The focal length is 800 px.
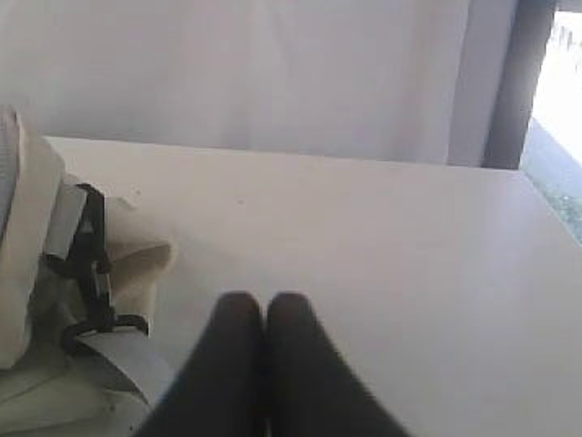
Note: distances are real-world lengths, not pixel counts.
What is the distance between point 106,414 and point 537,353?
26.9cm

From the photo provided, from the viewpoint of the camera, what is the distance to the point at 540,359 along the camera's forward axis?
0.515 m

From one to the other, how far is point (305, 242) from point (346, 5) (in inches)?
10.29

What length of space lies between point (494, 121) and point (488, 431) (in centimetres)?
49.1

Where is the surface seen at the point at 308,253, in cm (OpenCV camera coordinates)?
(1.3, 2.6, 60.2)

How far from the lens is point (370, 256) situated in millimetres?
611

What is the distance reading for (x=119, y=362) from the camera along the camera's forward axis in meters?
0.377

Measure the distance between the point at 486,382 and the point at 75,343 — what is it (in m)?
0.239

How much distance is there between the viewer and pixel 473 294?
1.889 feet

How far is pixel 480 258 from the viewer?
62.9 cm

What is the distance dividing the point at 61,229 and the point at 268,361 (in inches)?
12.42

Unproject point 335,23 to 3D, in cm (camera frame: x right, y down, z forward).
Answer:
(4.2, -18.6, 76.0)

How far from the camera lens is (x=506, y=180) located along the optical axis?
784 mm

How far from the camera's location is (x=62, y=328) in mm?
405

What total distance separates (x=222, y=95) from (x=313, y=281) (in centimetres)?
28.5

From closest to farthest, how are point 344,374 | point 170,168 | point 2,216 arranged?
1. point 344,374
2. point 2,216
3. point 170,168

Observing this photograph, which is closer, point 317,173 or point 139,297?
point 139,297

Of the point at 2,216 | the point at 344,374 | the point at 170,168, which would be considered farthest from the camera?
the point at 170,168

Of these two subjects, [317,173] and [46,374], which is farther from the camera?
[317,173]

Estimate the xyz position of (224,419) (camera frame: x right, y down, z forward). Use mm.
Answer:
(-7, 21, 84)

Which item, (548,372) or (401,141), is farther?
(401,141)

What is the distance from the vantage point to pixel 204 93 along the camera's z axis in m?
0.780

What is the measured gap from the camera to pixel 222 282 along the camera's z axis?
54.9 centimetres
